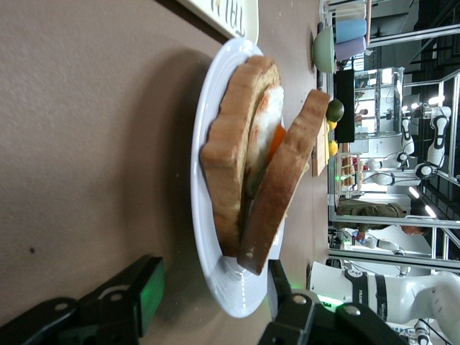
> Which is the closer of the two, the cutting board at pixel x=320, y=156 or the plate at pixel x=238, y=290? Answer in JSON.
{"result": "plate"}
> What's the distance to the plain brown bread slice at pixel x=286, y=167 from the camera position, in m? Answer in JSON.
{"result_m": 0.163}
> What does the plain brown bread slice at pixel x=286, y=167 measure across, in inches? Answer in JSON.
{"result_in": 0.8}
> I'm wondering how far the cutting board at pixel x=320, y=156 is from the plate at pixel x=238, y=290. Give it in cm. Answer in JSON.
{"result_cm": 76.7}
